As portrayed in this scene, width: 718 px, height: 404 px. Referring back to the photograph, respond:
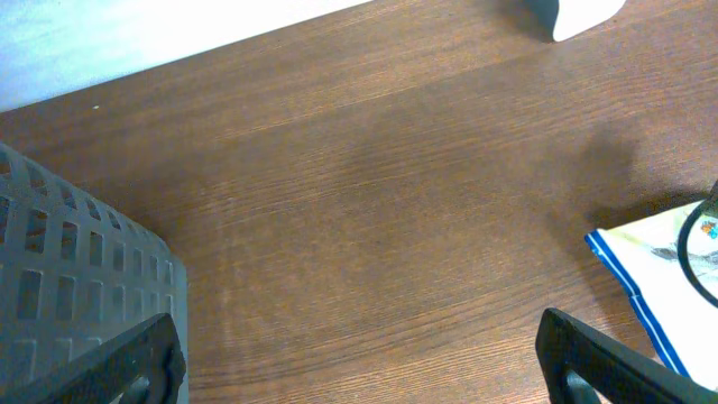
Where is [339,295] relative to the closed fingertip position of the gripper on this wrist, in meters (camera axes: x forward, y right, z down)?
(0.261, -0.019, 0.057)

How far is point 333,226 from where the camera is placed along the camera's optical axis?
38.1 centimetres

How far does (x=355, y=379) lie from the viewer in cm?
33.0

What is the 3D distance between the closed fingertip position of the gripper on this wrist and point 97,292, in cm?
22.6

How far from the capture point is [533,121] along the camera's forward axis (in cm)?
38.8

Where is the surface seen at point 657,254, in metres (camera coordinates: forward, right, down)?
(0.305, 0.252, 0.043)

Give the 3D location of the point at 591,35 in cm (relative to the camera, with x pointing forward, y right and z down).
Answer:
(41.3, 26.5, -19.2)

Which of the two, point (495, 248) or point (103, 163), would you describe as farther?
point (103, 163)

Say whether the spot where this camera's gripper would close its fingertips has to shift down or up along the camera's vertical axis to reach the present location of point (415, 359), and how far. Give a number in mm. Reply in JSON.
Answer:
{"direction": "down", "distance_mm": 108}

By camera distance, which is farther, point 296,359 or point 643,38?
point 643,38

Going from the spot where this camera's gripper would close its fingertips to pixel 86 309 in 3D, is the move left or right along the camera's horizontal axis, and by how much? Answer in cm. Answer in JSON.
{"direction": "left", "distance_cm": 17.1}

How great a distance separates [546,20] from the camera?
412 mm

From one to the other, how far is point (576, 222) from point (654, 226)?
0.060 meters

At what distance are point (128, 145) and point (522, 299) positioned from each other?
1.588ft

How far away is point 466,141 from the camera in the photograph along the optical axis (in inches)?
15.41

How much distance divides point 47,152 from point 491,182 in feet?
1.814

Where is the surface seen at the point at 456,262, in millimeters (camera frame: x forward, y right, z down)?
(352, 92, 57)

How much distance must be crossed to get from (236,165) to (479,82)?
0.295 m

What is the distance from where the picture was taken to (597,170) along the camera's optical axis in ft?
1.186

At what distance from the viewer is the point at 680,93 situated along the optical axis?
0.375m

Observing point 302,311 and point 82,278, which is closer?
point 82,278

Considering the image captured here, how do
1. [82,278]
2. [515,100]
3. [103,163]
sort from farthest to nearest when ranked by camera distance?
[103,163], [515,100], [82,278]

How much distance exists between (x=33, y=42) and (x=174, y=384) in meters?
0.542

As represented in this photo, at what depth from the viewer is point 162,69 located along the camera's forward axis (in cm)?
48.9

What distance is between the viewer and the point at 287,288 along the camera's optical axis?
366 mm

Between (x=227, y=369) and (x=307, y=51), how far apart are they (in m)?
0.378

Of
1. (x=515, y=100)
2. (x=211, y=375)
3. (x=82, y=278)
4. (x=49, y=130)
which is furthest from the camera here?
(x=49, y=130)
